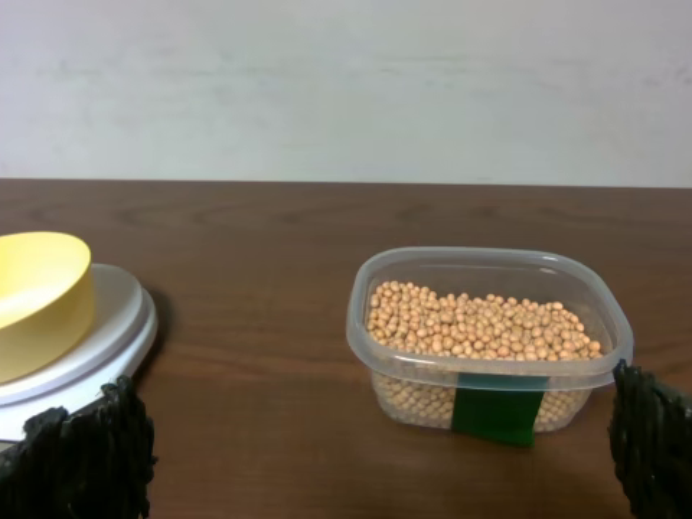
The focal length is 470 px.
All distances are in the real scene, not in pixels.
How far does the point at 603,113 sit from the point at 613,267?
217 mm

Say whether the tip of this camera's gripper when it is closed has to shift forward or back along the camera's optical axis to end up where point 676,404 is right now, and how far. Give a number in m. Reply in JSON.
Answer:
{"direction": "back", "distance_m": 0.021}

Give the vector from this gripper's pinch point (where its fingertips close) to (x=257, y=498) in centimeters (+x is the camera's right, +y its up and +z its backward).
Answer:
(-5.3, -9.6, -16.2)

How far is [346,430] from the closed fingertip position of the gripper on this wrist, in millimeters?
209

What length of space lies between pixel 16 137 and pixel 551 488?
725 millimetres

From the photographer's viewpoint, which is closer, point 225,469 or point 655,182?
point 225,469

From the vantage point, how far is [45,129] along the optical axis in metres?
0.62

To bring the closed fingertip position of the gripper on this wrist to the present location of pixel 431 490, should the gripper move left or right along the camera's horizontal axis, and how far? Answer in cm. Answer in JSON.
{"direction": "right", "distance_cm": 4.3}

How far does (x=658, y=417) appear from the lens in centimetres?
7.8

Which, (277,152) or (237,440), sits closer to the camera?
(237,440)

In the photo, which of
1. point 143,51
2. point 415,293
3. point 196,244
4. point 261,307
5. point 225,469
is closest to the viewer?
point 225,469

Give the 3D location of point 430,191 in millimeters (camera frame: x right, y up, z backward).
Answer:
(108, 87, -590)

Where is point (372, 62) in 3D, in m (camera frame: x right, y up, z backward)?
(0.031, 0.227, -0.536)

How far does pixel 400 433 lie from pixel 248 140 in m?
0.43

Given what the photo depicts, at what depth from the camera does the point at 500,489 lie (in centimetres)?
25.2

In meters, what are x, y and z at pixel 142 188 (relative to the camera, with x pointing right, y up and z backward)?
(-0.269, 0.095, -0.632)

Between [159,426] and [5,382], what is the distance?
9.0 centimetres

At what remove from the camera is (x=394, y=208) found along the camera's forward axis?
55.0 centimetres

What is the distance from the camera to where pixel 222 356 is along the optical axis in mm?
353

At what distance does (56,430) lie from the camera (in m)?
0.08

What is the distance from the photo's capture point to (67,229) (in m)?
0.54

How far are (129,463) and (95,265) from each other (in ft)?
1.15

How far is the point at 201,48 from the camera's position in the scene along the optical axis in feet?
1.80

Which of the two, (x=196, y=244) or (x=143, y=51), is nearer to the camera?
(x=196, y=244)

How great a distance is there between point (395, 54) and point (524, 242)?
0.26 m

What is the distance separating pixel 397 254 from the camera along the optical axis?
0.33 meters

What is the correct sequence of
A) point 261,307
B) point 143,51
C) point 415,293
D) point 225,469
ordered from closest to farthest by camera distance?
point 225,469
point 415,293
point 261,307
point 143,51
